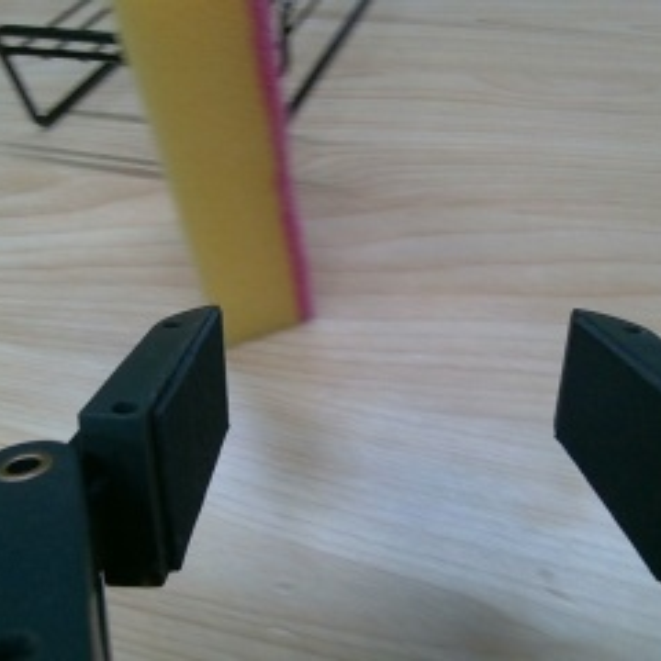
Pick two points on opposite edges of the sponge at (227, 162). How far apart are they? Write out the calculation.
Actual size: about 2.7 cm
Opposite edges: (165, 172), (285, 154)
Apparent size = sqrt((285 - 165)^2 + (172 - 154)^2) = 121 px
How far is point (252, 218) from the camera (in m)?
0.149
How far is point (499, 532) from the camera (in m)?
0.141
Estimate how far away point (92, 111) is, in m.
0.273
